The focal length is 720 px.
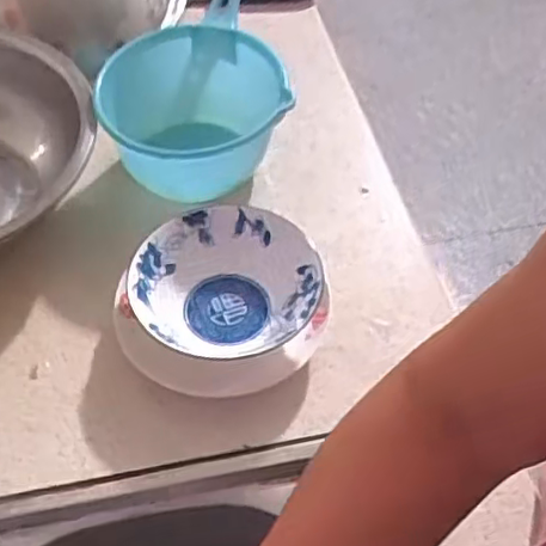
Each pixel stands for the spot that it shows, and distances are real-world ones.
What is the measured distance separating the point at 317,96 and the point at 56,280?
35.3 centimetres

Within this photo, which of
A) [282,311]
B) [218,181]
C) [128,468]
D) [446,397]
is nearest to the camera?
[446,397]

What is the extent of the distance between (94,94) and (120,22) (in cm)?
27.9

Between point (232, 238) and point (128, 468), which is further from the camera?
point (232, 238)

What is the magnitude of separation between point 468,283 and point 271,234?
126.8 cm

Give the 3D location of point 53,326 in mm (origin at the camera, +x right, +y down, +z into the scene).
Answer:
(-202, 49, 647)

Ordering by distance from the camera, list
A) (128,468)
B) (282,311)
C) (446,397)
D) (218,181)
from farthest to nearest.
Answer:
(218,181), (282,311), (128,468), (446,397)

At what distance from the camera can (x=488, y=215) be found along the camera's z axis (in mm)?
1941

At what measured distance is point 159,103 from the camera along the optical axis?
784 mm

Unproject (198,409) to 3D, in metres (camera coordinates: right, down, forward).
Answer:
(-0.064, 0.116, 0.606)

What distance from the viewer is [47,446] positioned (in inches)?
22.62

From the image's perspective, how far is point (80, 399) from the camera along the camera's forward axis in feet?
1.97

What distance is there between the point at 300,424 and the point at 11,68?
1.527ft

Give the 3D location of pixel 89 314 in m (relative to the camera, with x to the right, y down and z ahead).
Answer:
(-0.170, 0.038, 0.656)

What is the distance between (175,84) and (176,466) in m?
0.41

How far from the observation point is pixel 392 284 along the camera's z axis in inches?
27.13

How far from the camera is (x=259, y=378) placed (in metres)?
0.59

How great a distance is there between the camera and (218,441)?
0.58 metres

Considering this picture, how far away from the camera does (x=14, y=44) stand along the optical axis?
29.92 inches

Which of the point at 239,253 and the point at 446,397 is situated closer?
the point at 446,397

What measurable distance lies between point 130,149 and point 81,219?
0.10m

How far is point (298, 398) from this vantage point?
0.62 m
